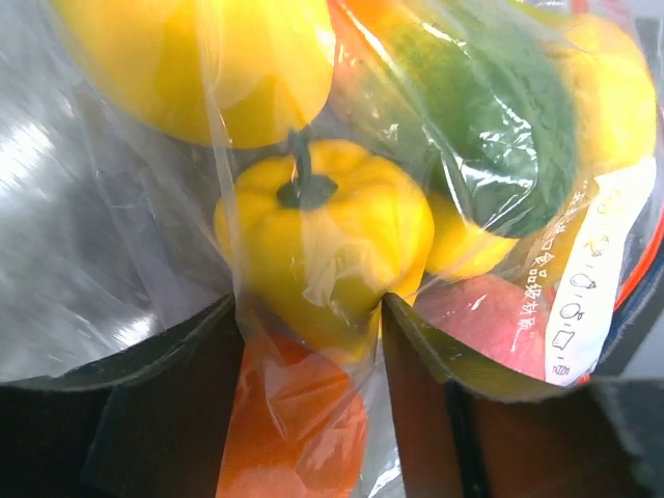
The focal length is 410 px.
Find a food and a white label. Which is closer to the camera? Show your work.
Food: at (322, 253), depth ≈ 12.7 cm
White label: at (582, 310), depth ≈ 17.1 cm
Comparison: 12.7 < 17.1
Closer to the camera: food
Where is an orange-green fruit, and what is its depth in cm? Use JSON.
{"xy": [467, 251], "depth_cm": 15.9}
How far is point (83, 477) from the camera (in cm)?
5.8
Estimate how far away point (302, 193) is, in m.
0.132
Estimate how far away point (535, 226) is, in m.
0.160
